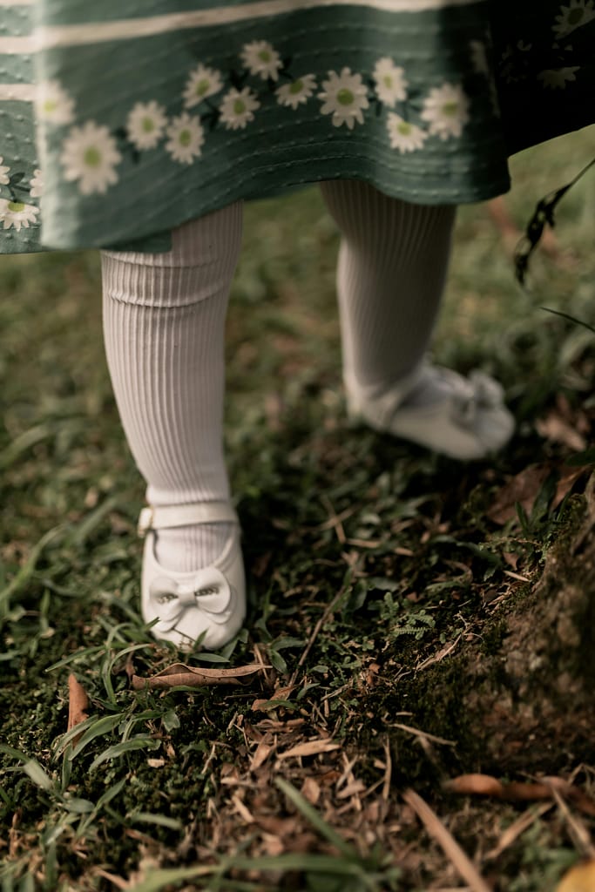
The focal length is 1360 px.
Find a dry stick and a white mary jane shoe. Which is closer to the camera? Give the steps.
Dry stick: pixel (314, 637), depth ≈ 76.5 cm
White mary jane shoe: pixel (440, 418), depth ≈ 89.6 cm
Depths: 76.5 < 89.6
Closer: dry stick
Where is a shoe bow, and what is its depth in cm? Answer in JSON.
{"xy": [190, 597], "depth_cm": 76.6}
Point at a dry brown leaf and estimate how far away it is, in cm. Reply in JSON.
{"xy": [196, 675], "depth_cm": 74.4}
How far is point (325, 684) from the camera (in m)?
0.736
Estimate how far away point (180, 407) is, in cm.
74.3
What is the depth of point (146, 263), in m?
0.685
